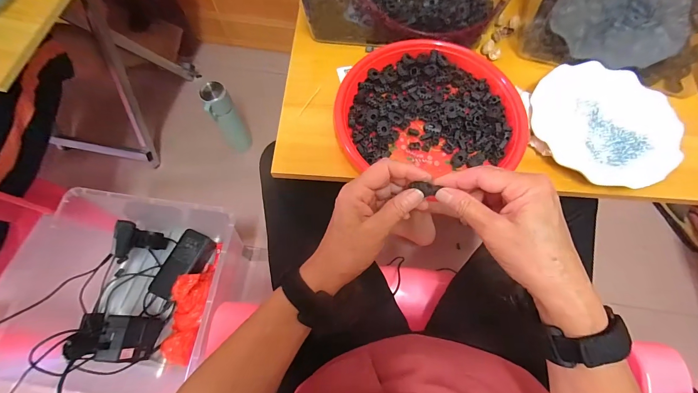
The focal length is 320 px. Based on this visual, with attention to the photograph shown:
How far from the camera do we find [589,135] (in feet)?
1.403

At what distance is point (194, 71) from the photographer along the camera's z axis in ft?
3.654

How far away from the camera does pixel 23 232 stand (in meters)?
0.615

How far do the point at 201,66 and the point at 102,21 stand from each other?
397 mm

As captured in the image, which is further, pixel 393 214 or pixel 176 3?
pixel 176 3

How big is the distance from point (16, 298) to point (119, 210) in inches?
7.98

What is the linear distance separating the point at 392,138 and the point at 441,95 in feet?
0.330

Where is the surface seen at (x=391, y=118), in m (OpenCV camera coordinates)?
(0.057, -0.103, 0.423)

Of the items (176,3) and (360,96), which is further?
(176,3)

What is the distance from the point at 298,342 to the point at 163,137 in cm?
97.8

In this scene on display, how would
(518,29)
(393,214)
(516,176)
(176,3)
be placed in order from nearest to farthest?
(516,176)
(393,214)
(518,29)
(176,3)

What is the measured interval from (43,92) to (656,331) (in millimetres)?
1592

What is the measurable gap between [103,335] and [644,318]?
127.7 cm

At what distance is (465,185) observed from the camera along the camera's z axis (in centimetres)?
28.1

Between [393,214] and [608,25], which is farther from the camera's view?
[608,25]

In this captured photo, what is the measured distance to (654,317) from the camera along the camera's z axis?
2.858ft

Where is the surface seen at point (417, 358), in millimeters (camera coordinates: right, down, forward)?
(75, 176, 347)

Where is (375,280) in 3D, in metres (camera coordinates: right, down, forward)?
(0.042, 0.132, 0.501)

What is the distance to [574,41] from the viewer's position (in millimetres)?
474

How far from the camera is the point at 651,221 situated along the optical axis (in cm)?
90.2

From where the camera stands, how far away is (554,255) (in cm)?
22.8

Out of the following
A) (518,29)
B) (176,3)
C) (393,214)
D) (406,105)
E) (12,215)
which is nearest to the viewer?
(393,214)

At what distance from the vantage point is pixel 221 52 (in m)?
1.157
